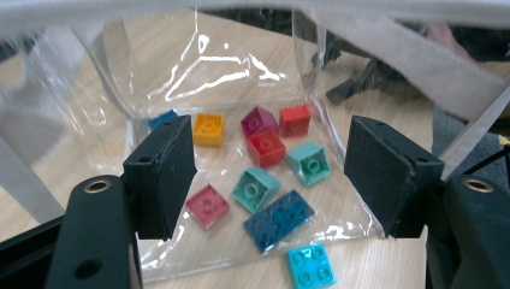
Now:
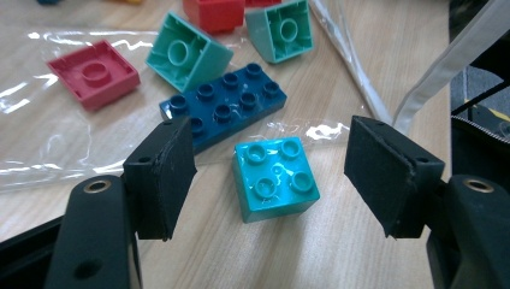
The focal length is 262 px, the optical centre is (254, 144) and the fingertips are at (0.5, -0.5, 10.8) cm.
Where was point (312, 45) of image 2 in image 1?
[329, 170]
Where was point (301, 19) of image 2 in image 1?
[321, 159]
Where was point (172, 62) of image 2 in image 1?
[247, 195]
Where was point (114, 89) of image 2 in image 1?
[218, 216]
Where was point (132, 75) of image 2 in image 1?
[227, 207]
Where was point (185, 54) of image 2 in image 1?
[255, 192]
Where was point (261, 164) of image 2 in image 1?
[302, 263]
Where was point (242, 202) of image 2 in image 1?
[293, 284]
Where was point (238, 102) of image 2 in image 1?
[286, 219]
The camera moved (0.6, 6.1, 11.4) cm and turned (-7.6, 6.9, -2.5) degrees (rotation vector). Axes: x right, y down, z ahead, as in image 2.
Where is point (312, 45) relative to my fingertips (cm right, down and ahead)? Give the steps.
Match in image 1: (329, 170)
Lens distortion: small
Without the rotation = (329, 170) rotated by (7.6, -6.9, 2.5) degrees = (295, 137)
Parallax in y = 137 - 45 = 92 px
Pixels from centre = 137 - 144 = -7 px
Depth = (focal length × move down - pixels from centre × move ahead) / parallax = (262 × 6.1 - (-7) × 11.4) / 92 = (1598.2 - (-79.8)) / 92 = 1678 / 92 = 18.2 cm
Right of the camera = (x - centre x) × depth / focal length = (312 - 254) × 18.2 / 262 = 4.0 cm
Down from the camera = (y - centre y) × depth / focal length = (45 - 144) × 18.2 / 262 = -6.9 cm
Offset = (right, down, depth) - fingertips = (4.0, -6.9, 18.2) - (0.5, -0.5, 10.8) = (3.5, -6.4, 7.4) cm
Between the fingers? no
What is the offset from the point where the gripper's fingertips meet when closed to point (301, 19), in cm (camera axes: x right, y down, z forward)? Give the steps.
Match in image 1: (321, 159)
Lens distortion: small
Without the rotation = (321, 159) rotated by (7.6, -6.9, 2.5) degrees = (288, 126)
Parallax in y = 126 - 19 = 107 px
Pixels from centre = 126 - 144 = -18 px
Depth = (focal length × move down - pixels from centre × move ahead) / parallax = (262 × 6.1 - (-18) × 11.4) / 107 = (1598.2 - (-205.2)) / 107 = 1803.4 / 107 = 16.9 cm
Right of the camera = (x - centre x) × depth / focal length = (301 - 254) × 16.9 / 262 = 3.0 cm
Down from the camera = (y - centre y) × depth / focal length = (19 - 144) × 16.9 / 262 = -8.1 cm
Offset = (right, down, depth) - fingertips = (3.0, -8.1, 16.9) - (0.5, -0.5, 10.8) = (2.5, -7.6, 6.1) cm
Between the fingers? no
